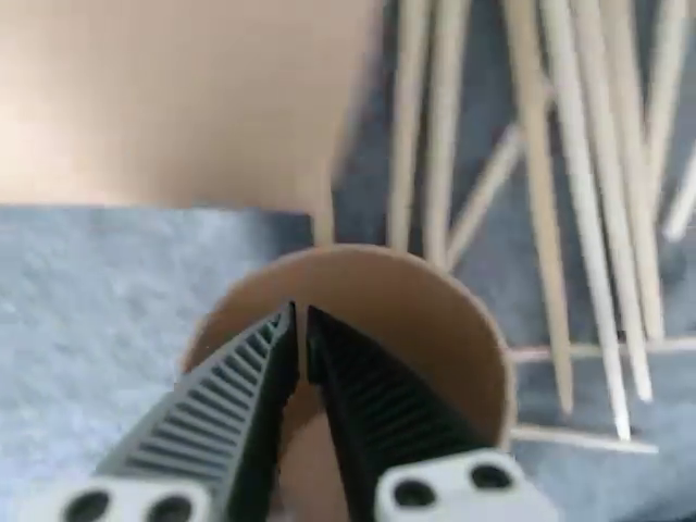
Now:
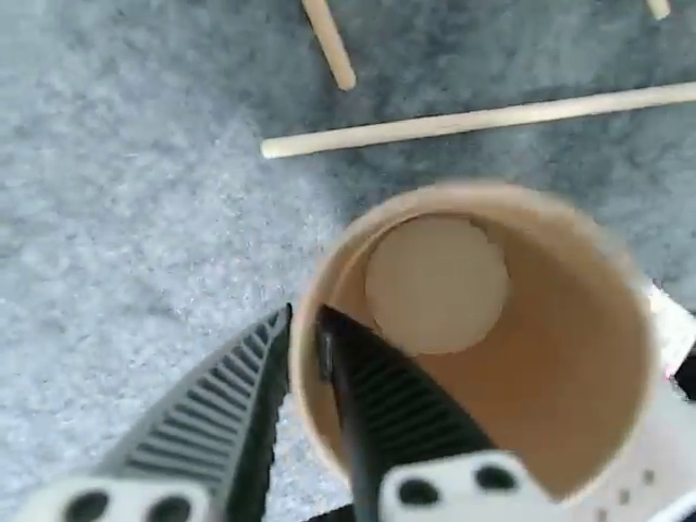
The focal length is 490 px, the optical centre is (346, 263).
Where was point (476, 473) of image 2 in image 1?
on the gripper
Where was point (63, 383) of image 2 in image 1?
[41, 461]
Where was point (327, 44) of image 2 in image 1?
hidden
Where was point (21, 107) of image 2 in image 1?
[97, 308]
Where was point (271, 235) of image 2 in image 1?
hidden
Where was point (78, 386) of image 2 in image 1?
[53, 466]
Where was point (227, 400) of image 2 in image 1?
on the gripper
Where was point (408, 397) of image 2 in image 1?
on the gripper
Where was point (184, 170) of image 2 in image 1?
hidden
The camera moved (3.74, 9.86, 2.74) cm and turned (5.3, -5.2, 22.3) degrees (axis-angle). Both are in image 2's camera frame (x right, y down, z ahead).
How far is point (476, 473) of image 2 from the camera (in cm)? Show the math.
In image 1: it moves with the camera, so can't triangulate
Depth ≈ 7.6 cm
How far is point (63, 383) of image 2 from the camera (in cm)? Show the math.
In image 1: (41, 461)
Lens distortion: small
With the camera's turn undone = (41, 461) rotated by (-5.3, 5.2, -22.3) degrees = (190, 600)
Parallax in y = 600 - 383 = 217 px
Pixels from centre = 600 - 263 = 337 px
Depth = (focal length × move down - pixels from centre × move ahead) / parallax = (490 × 9.86 - 337 × 2.74) / 217 = (4831.4 - 923.38) / 217 = 3908.02 / 217 = 18.0 cm
